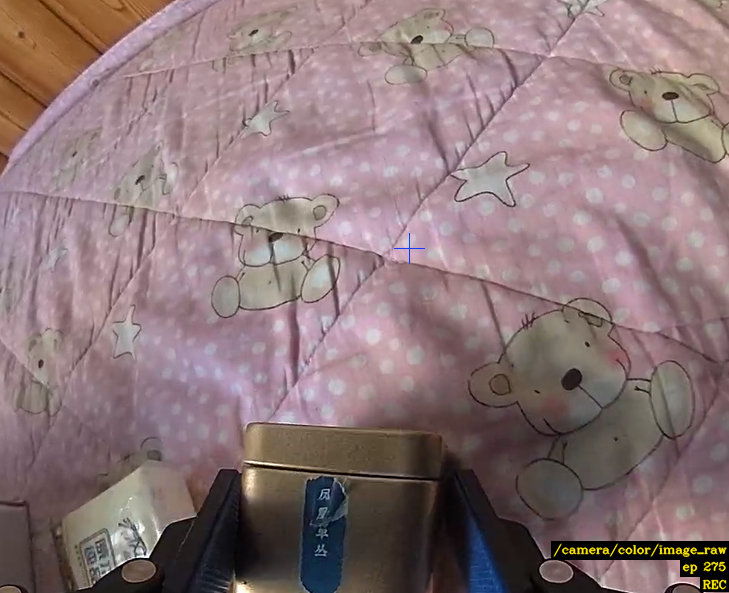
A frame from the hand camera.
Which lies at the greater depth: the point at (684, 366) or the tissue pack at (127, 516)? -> the tissue pack at (127, 516)
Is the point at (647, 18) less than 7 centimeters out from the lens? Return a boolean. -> False
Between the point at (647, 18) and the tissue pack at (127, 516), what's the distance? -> I'd say 30.8 centimeters.
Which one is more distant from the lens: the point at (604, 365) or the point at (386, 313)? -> The point at (386, 313) is the more distant one.
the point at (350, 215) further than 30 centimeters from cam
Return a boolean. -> False
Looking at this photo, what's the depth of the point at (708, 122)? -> Close to 13.6 centimeters.
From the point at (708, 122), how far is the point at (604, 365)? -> About 11.1 centimeters apart.
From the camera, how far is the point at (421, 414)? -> About 13.8 centimeters.
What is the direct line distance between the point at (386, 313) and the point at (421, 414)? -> Estimated: 3.6 centimeters.
